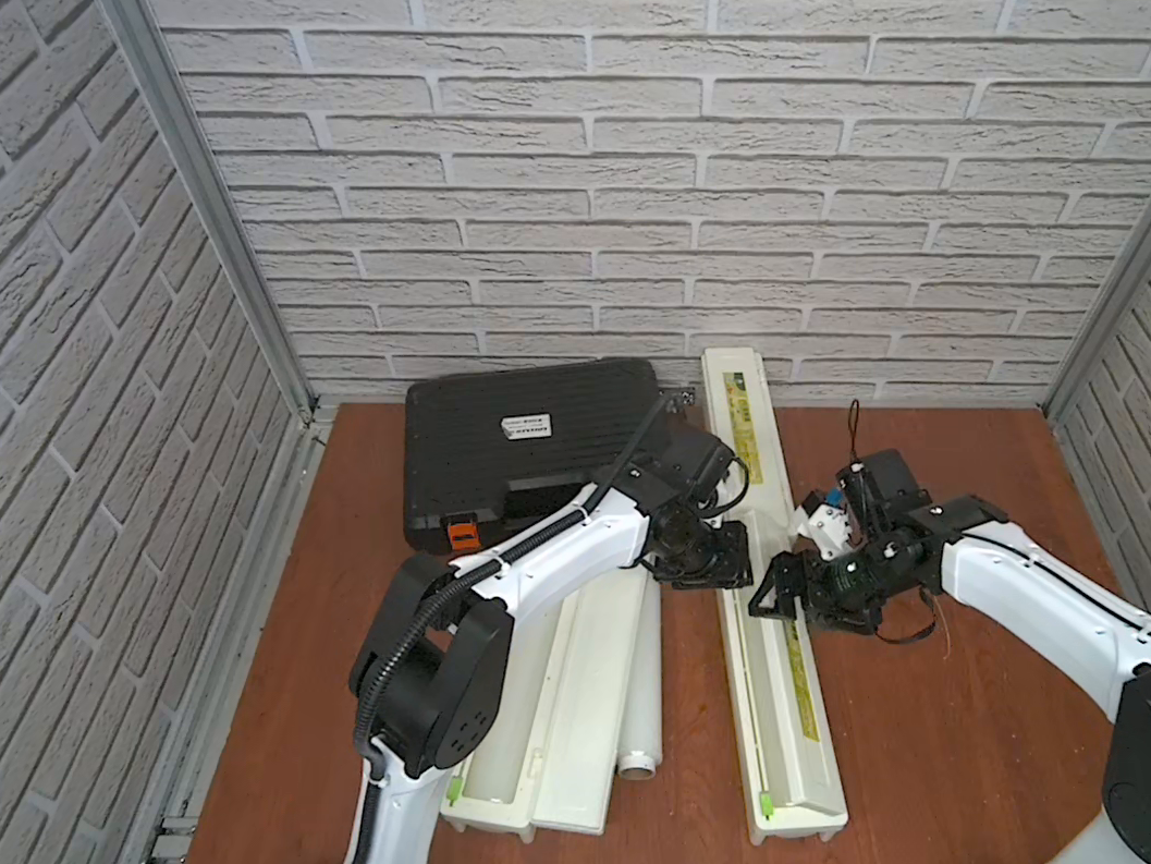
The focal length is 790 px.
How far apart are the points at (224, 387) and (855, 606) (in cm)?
84.8
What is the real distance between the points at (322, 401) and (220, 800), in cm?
62.3
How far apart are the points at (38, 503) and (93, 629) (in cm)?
14.9
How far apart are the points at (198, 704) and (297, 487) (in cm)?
32.6
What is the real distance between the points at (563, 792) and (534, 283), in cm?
67.6
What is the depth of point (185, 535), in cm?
96.0
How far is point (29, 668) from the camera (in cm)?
71.0
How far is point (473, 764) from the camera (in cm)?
80.9
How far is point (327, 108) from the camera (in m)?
0.920
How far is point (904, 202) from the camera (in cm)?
101.7
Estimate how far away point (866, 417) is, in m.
1.235
